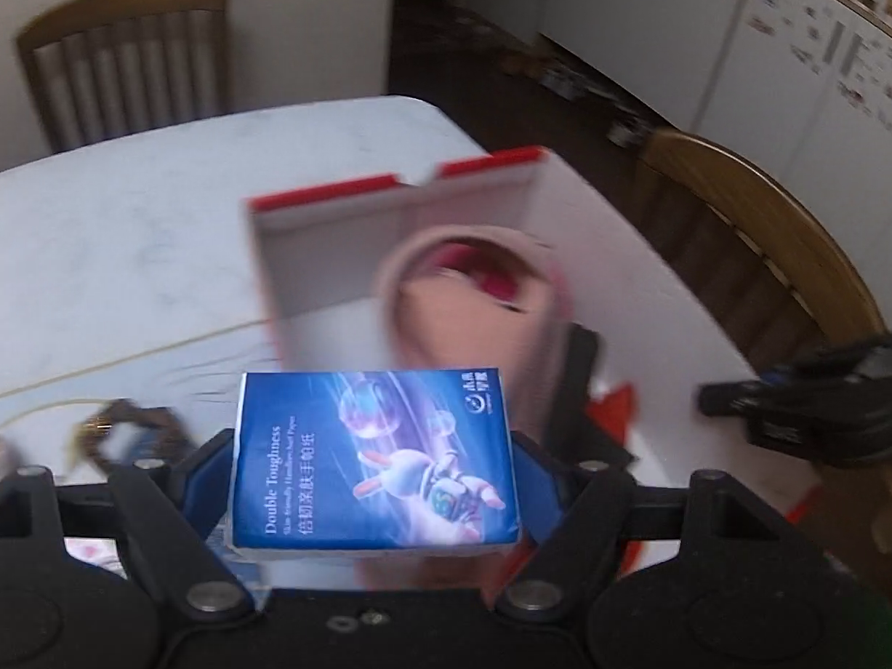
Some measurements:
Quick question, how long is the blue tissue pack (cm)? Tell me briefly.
Roughly 7 centimeters.
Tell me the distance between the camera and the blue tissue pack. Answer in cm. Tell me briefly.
13 centimeters.
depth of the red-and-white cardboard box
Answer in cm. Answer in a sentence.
That's 33 centimeters.
